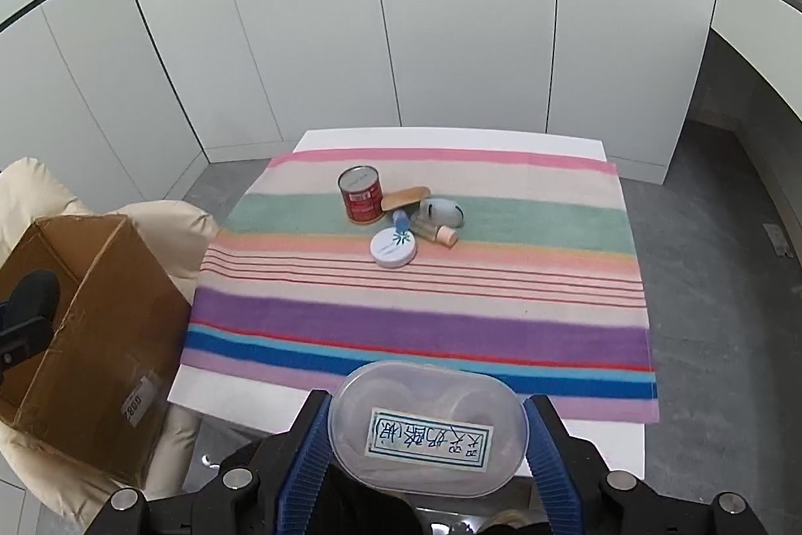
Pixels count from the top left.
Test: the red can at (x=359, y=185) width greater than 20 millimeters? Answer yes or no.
yes
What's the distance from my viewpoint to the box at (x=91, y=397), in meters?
approx. 0.313 meters
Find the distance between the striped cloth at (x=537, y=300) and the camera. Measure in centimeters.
approx. 45.0 centimeters
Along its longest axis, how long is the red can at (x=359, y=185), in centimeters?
approx. 8.0 centimeters
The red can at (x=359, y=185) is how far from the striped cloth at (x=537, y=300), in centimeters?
approx. 26.4 centimeters
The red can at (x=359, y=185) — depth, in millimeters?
approx. 501 millimeters
